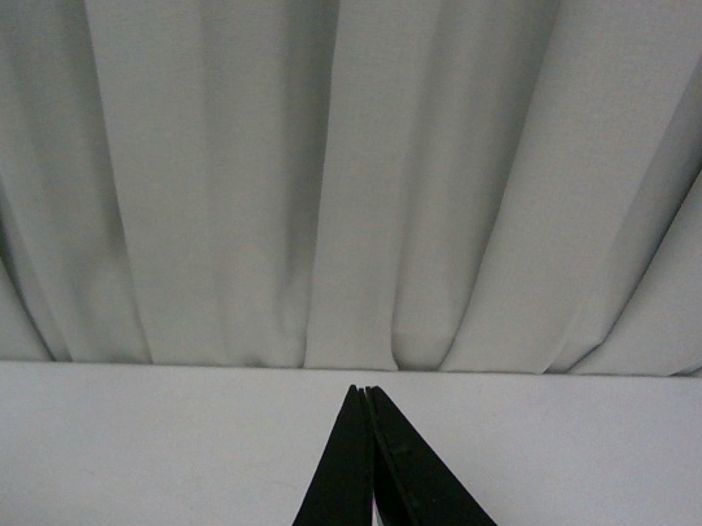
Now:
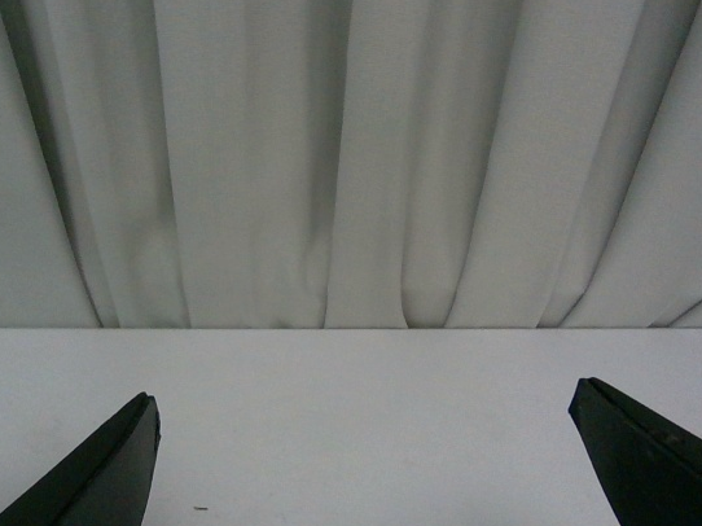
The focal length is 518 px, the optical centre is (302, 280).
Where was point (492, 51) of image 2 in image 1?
[516, 67]
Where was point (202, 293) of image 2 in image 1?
[163, 329]
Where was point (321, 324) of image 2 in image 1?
[300, 364]
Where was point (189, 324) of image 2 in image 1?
[150, 360]
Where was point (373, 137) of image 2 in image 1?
[364, 169]
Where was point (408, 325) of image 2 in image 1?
[398, 367]
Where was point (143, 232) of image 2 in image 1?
[91, 262]
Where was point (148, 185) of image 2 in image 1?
[94, 212]
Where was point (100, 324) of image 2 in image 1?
[50, 357]
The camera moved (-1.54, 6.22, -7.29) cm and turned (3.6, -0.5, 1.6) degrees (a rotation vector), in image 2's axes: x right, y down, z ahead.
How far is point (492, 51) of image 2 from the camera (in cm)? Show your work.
Same point in image 1: (516, 67)
Lens distortion: small
Corrected for the turn = (516, 67) rotated by (-3.6, 0.5, -1.6) degrees = (511, 98)
Parallax in y = 98 - 51 = 47 px
Pixels from centre = 98 - 280 = -182 px
Depth = (focal length * move down - pixels from centre * move ahead) / parallax = (518 * 6.22 - (-182) * (-7.29)) / 47 = (3221.96 - 1326.78) / 47 = 1895.18 / 47 = 40.3 cm
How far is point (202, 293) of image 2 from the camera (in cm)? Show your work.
Same point in image 1: (163, 329)
Lens distortion: small
Corrected for the turn = (163, 329) rotated by (-3.6, 0.5, -1.6) degrees = (169, 366)
Parallax in y = 366 - 293 = 73 px
Pixels from centre = 366 - 280 = 86 px
Depth = (focal length * move down - pixels from centre * move ahead) / parallax = (518 * 6.22 - 86 * (-7.29)) / 73 = (3221.96 - (-626.94)) / 73 = 3848.9 / 73 = 52.7 cm
